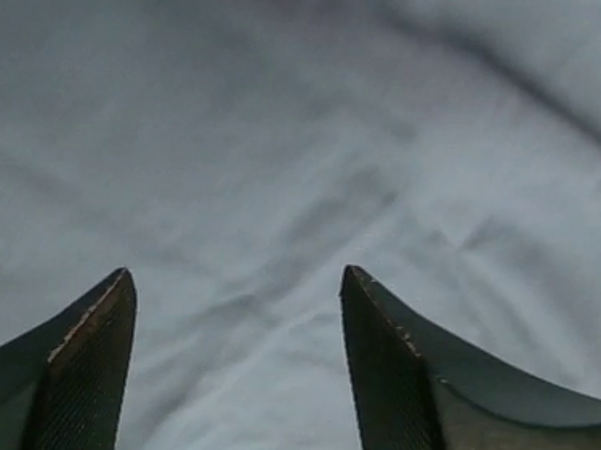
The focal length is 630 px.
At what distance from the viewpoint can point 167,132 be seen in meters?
0.180

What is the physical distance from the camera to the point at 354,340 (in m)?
0.135

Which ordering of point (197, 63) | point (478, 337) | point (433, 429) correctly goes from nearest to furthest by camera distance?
point (433, 429), point (197, 63), point (478, 337)

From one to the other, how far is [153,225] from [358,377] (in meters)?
0.094

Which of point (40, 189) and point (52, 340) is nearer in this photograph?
point (52, 340)

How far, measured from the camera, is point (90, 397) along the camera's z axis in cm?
10.4

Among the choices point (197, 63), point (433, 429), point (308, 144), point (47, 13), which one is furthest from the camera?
point (308, 144)

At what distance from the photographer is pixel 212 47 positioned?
0.552 ft

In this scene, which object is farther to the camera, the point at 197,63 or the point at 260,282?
the point at 260,282

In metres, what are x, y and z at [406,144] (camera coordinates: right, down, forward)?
(0.034, -0.027, 0.208)

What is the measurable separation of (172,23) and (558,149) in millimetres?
147

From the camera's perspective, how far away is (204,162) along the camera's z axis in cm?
19.0

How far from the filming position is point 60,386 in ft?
0.286

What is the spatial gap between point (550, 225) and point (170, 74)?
0.163 metres

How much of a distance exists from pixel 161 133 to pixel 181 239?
0.040 meters

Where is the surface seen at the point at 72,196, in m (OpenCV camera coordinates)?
(-0.068, -0.009, 0.180)

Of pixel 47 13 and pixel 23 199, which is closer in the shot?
pixel 47 13

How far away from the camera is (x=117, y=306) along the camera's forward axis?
0.125m

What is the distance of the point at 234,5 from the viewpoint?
16.3 centimetres

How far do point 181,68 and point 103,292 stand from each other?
0.244ft

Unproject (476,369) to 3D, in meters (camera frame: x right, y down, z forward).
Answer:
(0.024, 0.020, 0.088)

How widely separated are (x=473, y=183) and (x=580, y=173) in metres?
0.047

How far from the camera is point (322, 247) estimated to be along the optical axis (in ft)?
0.742
